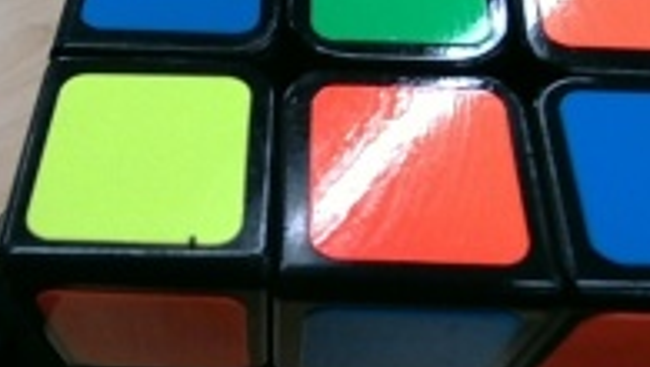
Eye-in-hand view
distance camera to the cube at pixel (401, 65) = 2.7 in
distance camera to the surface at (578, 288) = 2.3 in
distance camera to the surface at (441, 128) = 2.6 in
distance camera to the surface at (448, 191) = 2.4 in
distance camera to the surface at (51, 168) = 2.4 in
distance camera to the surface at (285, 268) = 2.3 in
